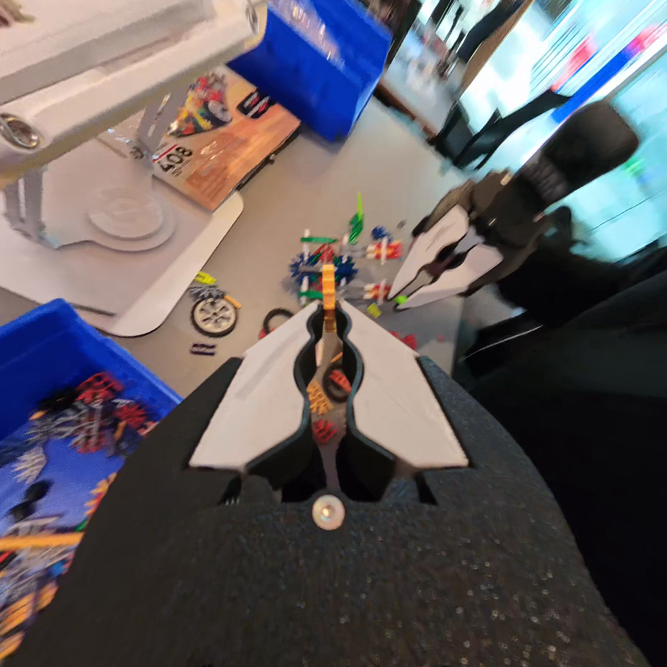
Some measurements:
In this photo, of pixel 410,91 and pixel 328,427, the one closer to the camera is pixel 328,427.
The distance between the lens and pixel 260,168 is 15.6 inches.
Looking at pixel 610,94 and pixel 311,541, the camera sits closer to pixel 311,541.
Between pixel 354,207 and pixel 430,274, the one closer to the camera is pixel 430,274.
